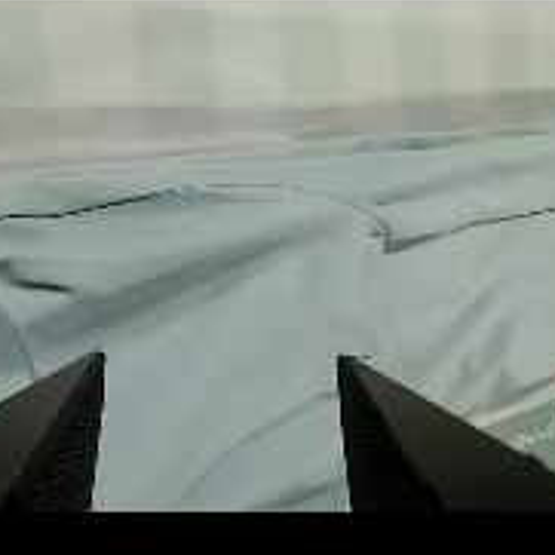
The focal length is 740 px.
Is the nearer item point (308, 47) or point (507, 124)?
point (308, 47)

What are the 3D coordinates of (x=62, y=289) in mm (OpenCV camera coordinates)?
(-86, 5, 291)

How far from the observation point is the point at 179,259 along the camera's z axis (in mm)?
324

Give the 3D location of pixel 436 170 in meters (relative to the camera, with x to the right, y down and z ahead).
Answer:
(0.089, -0.060, 0.419)

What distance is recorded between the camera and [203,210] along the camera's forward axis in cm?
33.1

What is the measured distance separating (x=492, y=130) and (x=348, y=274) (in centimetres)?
14.3

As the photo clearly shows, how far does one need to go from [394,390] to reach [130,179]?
22.5 centimetres

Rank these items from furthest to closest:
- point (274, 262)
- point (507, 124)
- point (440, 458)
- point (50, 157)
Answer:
point (507, 124) → point (274, 262) → point (50, 157) → point (440, 458)

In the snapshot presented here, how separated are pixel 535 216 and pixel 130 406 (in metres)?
0.292

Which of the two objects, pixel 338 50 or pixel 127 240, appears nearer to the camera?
pixel 127 240

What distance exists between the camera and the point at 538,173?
1.551ft

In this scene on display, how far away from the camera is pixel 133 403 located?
312 millimetres

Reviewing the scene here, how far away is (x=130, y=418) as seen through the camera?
311 millimetres

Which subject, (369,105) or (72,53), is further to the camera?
(369,105)

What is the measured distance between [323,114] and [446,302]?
132 mm

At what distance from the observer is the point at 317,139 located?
371 mm

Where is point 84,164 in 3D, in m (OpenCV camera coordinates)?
(-0.079, -0.047, 0.297)

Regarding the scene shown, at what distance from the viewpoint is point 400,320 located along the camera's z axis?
16.01 inches

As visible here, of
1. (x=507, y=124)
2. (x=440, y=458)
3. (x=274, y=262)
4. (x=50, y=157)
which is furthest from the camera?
(x=507, y=124)

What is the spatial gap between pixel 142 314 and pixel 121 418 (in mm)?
45

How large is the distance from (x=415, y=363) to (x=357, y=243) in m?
0.079

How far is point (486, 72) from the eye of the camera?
0.447m

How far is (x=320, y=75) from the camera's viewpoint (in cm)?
37.3
